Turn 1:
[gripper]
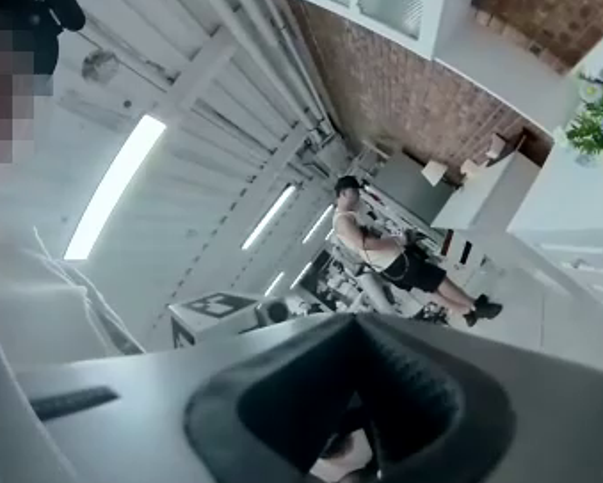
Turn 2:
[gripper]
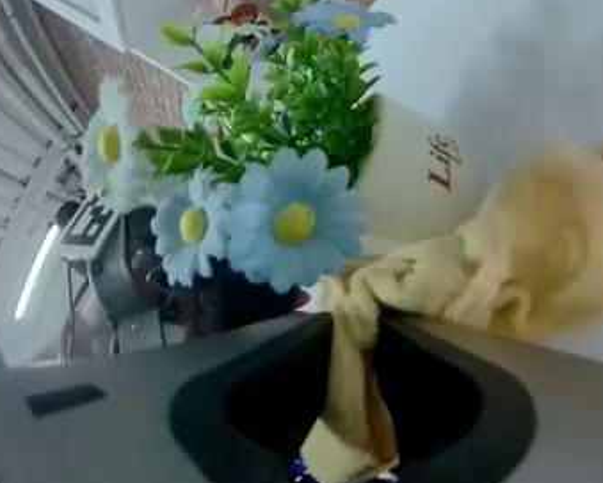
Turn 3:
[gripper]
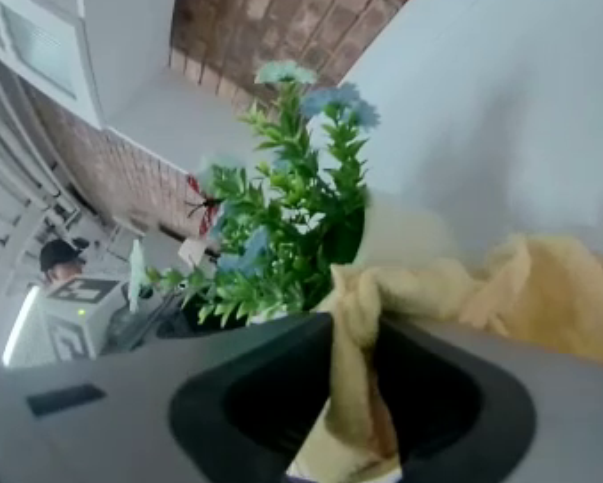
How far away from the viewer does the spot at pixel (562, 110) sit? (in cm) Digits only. 12.1
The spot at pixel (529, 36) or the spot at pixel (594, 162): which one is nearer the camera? spot at pixel (594, 162)
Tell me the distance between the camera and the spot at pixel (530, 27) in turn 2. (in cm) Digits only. 13.0
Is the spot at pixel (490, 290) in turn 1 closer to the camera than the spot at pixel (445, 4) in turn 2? nope
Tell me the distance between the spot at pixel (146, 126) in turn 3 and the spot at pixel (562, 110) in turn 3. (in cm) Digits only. 76.2
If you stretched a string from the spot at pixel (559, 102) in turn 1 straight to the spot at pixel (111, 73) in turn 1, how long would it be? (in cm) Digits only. 200.0
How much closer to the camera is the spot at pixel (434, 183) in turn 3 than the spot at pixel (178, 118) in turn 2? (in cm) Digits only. 128.8
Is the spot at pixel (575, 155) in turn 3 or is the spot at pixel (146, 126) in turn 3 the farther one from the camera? spot at pixel (146, 126) in turn 3
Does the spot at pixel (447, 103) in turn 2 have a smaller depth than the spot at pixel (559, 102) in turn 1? yep
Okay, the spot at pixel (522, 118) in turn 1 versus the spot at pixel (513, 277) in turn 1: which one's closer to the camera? spot at pixel (522, 118) in turn 1
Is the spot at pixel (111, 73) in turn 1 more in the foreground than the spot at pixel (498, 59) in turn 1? nope
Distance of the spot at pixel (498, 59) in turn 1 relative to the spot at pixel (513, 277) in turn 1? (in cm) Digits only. 180.8
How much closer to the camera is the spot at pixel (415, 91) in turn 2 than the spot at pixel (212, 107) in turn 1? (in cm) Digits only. 205.4
